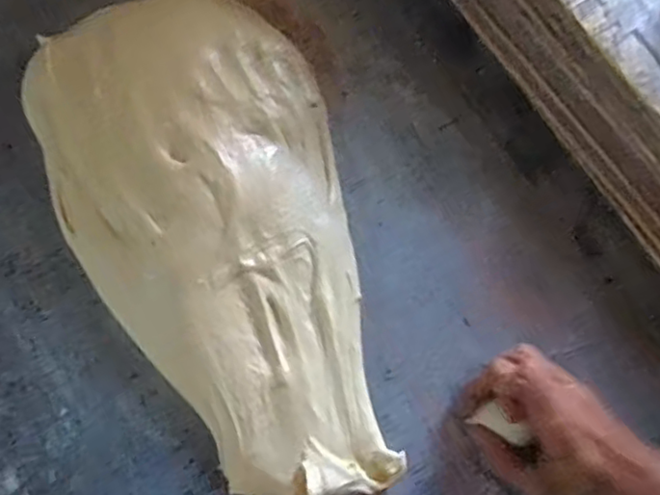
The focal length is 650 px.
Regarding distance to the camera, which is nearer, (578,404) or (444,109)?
(578,404)

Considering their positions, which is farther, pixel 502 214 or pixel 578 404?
pixel 502 214

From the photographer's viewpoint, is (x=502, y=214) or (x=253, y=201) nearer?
(x=253, y=201)

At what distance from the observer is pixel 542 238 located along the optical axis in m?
0.501

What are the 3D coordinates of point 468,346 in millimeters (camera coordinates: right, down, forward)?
(100, 71, 483)

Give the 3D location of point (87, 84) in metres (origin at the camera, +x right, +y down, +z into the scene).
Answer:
(-0.176, -0.118, 0.451)

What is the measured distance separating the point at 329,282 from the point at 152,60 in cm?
20.4

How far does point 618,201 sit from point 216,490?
363 millimetres

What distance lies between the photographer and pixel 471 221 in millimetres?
501

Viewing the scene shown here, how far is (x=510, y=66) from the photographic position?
1.701ft

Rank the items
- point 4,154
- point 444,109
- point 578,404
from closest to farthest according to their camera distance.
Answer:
point 578,404 < point 4,154 < point 444,109

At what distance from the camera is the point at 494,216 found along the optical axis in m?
0.503

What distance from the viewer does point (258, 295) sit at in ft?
1.453

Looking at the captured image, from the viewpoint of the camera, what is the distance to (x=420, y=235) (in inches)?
19.49

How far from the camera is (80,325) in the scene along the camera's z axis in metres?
0.451

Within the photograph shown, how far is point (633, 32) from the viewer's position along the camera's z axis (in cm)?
44.1

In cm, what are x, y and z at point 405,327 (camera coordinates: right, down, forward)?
(5.4, 5.9, 48.2)

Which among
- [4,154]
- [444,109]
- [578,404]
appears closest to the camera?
[578,404]

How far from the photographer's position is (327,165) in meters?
0.488

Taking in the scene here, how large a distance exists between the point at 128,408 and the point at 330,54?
0.317 m

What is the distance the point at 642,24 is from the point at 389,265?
0.234 meters

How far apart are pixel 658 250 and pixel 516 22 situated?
201 millimetres

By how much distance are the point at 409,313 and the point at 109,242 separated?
0.222 metres
